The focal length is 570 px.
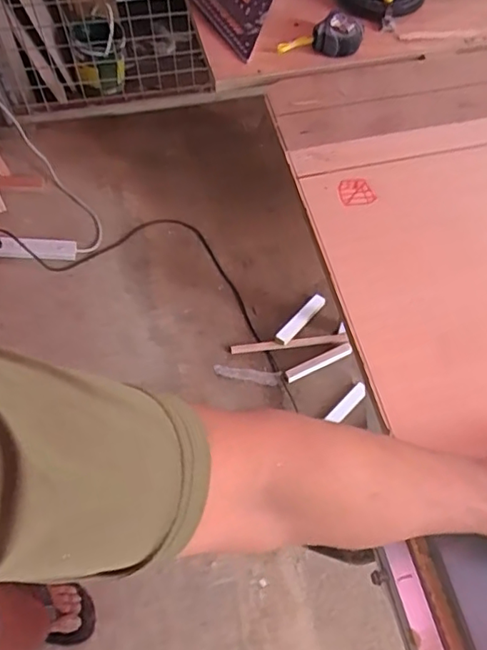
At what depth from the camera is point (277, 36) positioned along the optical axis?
2.759 feet

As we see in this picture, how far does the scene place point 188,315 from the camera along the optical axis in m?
1.546

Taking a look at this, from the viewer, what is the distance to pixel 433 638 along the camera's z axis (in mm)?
486

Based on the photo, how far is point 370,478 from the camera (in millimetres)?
337

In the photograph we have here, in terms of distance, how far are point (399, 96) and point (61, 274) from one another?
40.36 inches

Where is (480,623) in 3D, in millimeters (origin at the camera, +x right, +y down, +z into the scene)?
(192, 240, 470)

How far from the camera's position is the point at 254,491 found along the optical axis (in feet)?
0.981

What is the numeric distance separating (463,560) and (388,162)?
460mm

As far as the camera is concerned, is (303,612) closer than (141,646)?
No

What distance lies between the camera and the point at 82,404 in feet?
0.802

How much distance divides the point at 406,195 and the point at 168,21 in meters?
1.185

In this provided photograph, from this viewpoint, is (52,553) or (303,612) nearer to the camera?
(52,553)

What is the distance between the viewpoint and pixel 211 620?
47.26 inches

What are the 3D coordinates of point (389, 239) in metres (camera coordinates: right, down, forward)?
(0.172, -0.101, 0.659)

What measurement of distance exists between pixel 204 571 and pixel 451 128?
3.237ft

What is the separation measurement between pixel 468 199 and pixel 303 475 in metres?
0.504

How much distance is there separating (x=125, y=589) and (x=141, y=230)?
0.911 meters

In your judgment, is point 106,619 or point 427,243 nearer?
point 427,243

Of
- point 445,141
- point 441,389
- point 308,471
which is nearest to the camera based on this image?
point 308,471

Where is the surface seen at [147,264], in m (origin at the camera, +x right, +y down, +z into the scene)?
(-0.262, -0.165, 1.563)

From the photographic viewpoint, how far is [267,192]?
1733mm

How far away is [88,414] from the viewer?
243 millimetres

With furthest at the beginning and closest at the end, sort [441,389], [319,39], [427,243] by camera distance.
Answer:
[319,39]
[427,243]
[441,389]
